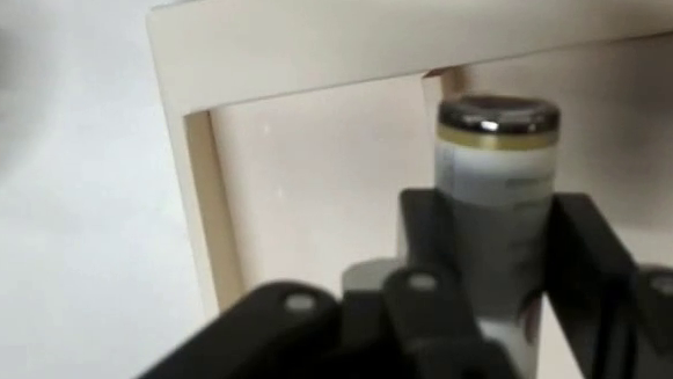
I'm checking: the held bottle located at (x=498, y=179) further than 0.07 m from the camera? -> Yes.
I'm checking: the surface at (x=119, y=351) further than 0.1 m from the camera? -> Yes.
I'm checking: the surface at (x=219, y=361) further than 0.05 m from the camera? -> Yes.
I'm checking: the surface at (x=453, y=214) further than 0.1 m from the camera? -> Yes.
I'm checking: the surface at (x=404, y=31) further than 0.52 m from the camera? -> No.
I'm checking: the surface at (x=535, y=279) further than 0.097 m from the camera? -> Yes.
